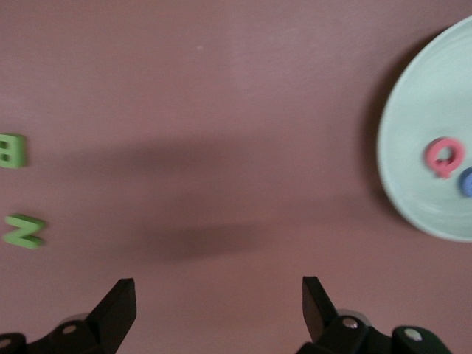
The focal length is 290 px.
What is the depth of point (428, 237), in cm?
29.2
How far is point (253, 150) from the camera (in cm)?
26.8
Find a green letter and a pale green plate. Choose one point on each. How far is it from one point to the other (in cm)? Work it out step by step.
Green letter: pixel (12, 143), depth: about 25.4 cm
Pale green plate: pixel (428, 107), depth: about 25.6 cm
Difference across the image: about 37.8 cm
Depth difference = 25.6 - 25.4 = 0.2 cm
Total distance = sqrt(difference across the image^2 + depth difference^2) = sqrt(37.8^2 + 0.2^2) = 37.8 cm
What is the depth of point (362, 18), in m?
0.240
